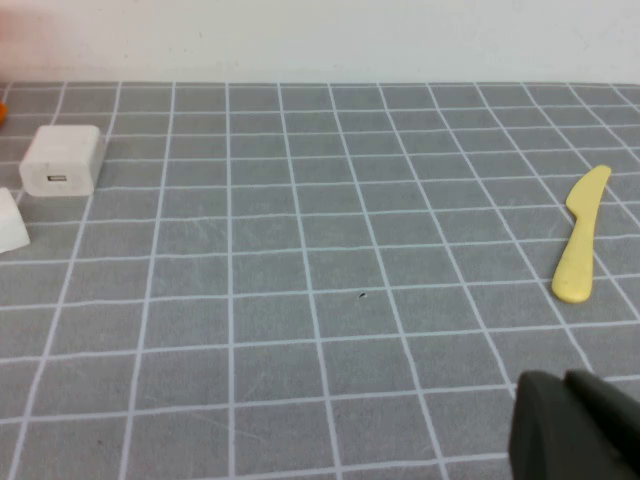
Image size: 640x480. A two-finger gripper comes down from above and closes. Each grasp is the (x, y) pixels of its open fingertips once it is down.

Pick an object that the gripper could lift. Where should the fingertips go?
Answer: [[14, 163], [121, 171]]

